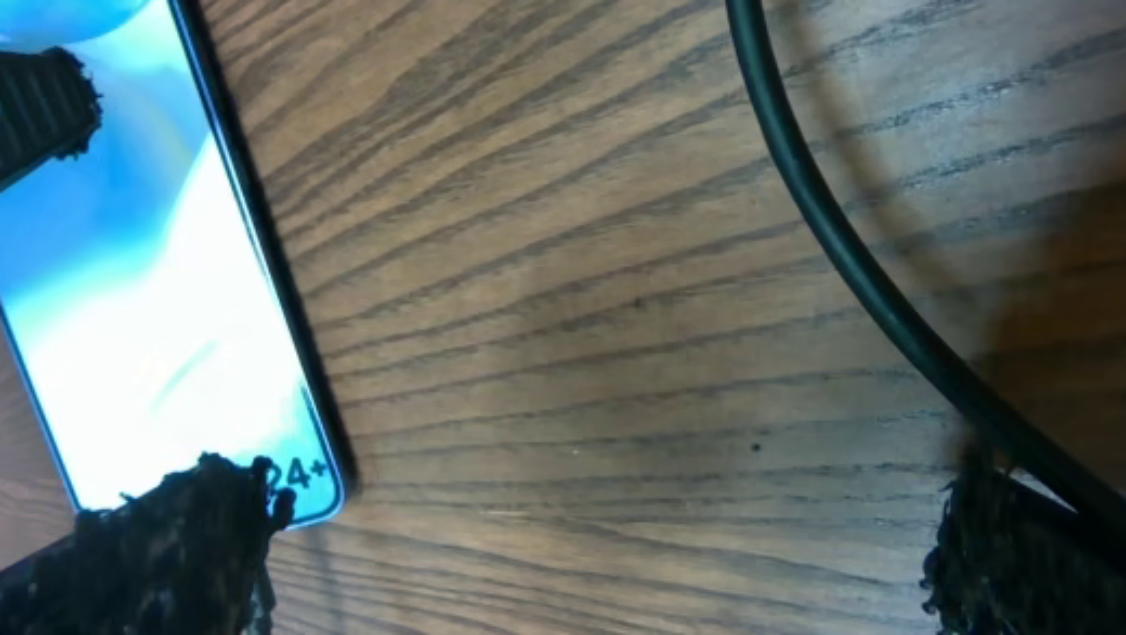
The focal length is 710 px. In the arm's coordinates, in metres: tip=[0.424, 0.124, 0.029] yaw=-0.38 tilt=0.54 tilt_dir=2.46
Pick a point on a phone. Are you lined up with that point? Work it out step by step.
Phone: pixel (156, 332)
Spot straight below the gripper: (718, 383)
Error right in the image ≈ -0.143 m
Error up in the image ≈ -0.013 m (measured in the arm's xy plane; from this camera angle, the point appears above the landing spot)
Image right, in the arm's axes = (cos(yaw), sin(yaw)) = (cos(-0.38), sin(-0.38)) = (0.929, -0.371)
Image up, in the arm's axes = (-sin(yaw), cos(yaw)) = (0.371, 0.929)
Move = error right × image right + error up × image up = -0.143 × (0.929, -0.371) + (-0.013) × (0.371, 0.929) = (-0.138, 0.041) m
New position = tip + move = (0.424, 0.124) + (-0.138, 0.041) = (0.286, 0.165) m
Length of the move = √((-0.138)² + 0.041²) = 0.144 m
Lined up (within 0.02 m)? 0.144 ≥ 0.02, so no
